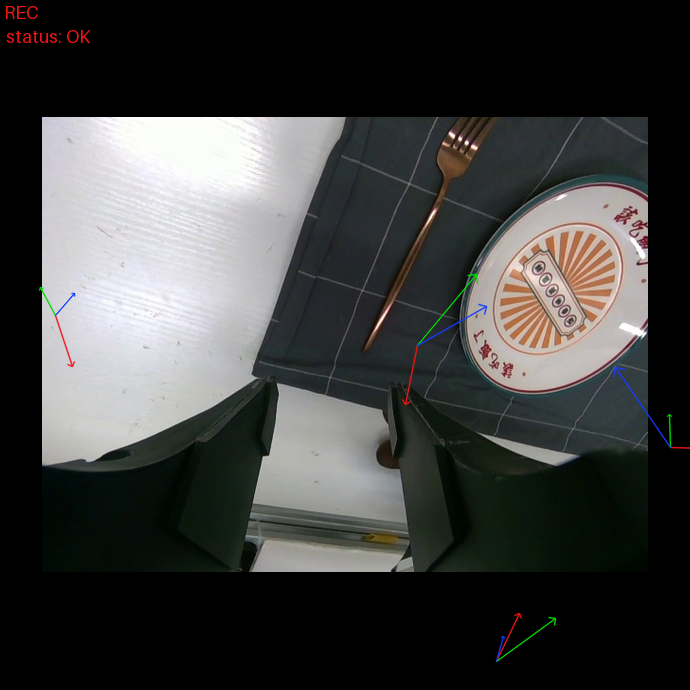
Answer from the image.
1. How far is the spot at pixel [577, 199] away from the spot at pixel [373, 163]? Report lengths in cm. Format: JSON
{"result_cm": 16.6}
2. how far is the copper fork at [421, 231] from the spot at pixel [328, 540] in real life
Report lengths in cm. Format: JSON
{"result_cm": 37.2}
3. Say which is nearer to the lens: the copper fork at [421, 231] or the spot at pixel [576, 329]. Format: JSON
{"result": "copper fork at [421, 231]"}
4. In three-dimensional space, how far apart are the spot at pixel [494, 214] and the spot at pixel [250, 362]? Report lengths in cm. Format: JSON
{"result_cm": 23.6}
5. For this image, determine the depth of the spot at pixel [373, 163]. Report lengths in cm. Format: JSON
{"result_cm": 26.2}
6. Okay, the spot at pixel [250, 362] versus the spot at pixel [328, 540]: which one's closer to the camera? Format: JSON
{"result": "spot at pixel [250, 362]"}
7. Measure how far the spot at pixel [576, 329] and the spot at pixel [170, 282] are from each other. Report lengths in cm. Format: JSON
{"result_cm": 36.7}
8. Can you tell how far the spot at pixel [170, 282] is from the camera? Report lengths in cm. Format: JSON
{"result_cm": 28.5}
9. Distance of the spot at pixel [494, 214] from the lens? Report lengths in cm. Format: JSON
{"result_cm": 29.4}
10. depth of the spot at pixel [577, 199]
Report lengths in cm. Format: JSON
{"result_cm": 29.1}
